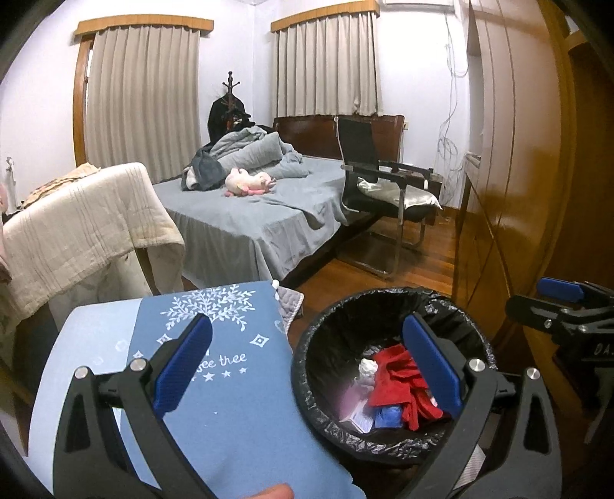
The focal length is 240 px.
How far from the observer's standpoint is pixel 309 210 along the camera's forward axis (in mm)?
1205

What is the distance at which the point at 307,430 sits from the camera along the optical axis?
0.806 ft

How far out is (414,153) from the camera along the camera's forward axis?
7.414ft

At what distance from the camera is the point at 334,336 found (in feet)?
1.41

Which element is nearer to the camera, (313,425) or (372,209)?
(313,425)

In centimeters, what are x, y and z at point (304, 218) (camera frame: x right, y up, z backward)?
(-1.9, 16.7, -118.3)

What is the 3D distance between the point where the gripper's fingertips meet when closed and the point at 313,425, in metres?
0.21

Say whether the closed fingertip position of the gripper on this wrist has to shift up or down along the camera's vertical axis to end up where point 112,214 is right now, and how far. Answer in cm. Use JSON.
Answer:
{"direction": "up", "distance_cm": 14.9}

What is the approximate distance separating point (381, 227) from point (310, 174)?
787 mm

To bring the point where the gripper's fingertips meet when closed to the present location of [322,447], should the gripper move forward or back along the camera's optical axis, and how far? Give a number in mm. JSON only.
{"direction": "forward", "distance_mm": 93}

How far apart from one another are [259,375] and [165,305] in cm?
27.9

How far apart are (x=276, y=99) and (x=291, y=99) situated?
0.26 m

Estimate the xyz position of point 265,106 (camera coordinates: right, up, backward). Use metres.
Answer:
(-0.634, 2.156, -2.971)

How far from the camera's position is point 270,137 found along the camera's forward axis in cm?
161.3

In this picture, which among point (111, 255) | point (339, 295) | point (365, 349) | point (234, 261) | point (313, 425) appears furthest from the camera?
point (339, 295)

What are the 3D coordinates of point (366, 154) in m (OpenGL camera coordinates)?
(0.393, 0.659, -1.474)

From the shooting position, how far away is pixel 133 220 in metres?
0.60

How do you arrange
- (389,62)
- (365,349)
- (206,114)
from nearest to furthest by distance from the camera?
1. (365,349)
2. (389,62)
3. (206,114)

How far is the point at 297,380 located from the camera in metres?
0.30

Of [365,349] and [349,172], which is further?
[349,172]

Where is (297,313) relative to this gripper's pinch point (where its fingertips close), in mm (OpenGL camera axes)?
(-27, -124, -464)

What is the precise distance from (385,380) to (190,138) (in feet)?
10.22

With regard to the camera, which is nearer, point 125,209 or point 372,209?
point 125,209

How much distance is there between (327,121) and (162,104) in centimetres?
202.8

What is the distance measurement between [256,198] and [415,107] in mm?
2094

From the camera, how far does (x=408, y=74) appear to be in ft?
6.18

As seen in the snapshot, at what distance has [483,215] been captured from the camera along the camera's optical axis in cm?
80.4
